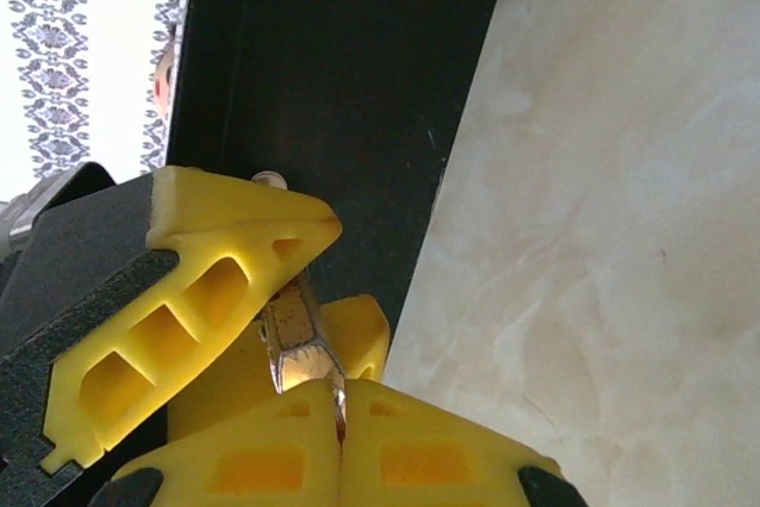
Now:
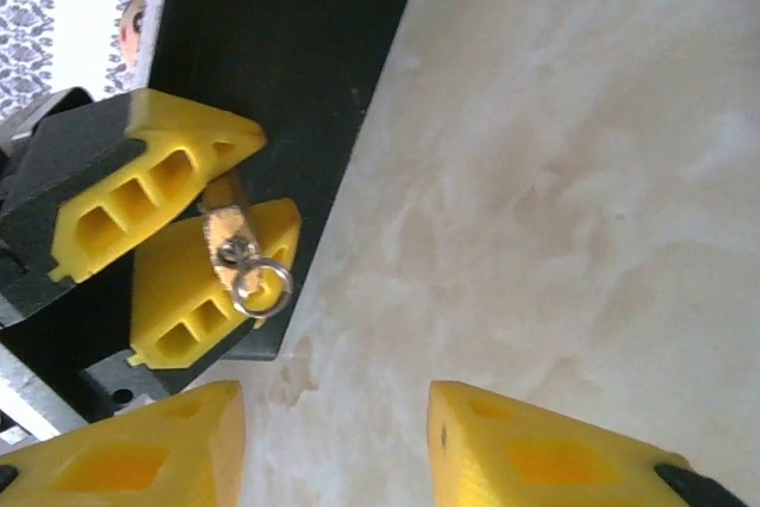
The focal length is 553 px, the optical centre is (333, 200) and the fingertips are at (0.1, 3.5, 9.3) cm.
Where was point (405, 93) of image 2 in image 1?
[510, 144]
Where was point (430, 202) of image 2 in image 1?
[575, 306]
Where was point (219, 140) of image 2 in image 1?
[280, 237]
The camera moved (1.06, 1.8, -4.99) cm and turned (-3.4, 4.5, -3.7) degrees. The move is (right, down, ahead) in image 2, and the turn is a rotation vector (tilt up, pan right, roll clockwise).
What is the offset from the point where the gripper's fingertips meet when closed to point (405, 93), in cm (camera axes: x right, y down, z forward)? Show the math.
In image 1: (510, 144)
Lens distortion: small
Without the rotation = (510, 144) rotated by (3.4, -4.5, 3.7) degrees = (469, 122)
Shift in x = 469 - 405 = 64 px
Pixels from centre = 469 - 333 = 136 px
Depth = (focal length × move right - pixels from centre × move ahead) / shift = (553 × 1.06 - 136 × (-4.99)) / 64 = (586.18 - (-678.64)) / 64 = 1264.82 / 64 = 19.8 cm
Right of the camera = (x - centre x) × depth / focal length = (405 - 333) × 19.8 / 553 = 2.6 cm
Down from the camera = (y - centre y) × depth / focal length = (93 - 200) × 19.8 / 553 = -3.8 cm
Offset = (right, down, depth) - fingertips = (2.6, -3.8, 19.8) - (0.1, 3.5, 9.3) = (2.5, -7.3, 10.5) cm
Between the fingers? no
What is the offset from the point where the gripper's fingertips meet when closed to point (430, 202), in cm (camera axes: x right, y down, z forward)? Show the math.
In image 1: (575, 306)
Lens distortion: small
Without the rotation = (575, 306) rotated by (3.4, -4.5, 3.7) degrees = (517, 283)
Shift in x = 517 - 430 = 87 px
Pixels from centre = 517 - 333 = 184 px
Depth = (focal length × move right - pixels from centre × move ahead) / shift = (553 × 1.06 - 184 × (-4.99)) / 87 = (586.18 - (-918.16)) / 87 = 1504.34 / 87 = 17.3 cm
Right of the camera = (x - centre x) × depth / focal length = (430 - 333) × 17.3 / 553 = 3.0 cm
Down from the camera = (y - centre y) × depth / focal length = (202 - 200) × 17.3 / 553 = 0.1 cm
Offset = (right, down, depth) - fingertips = (3.0, 0.1, 17.3) - (0.1, 3.5, 9.3) = (2.9, -3.4, 8.0) cm
Between the fingers? no
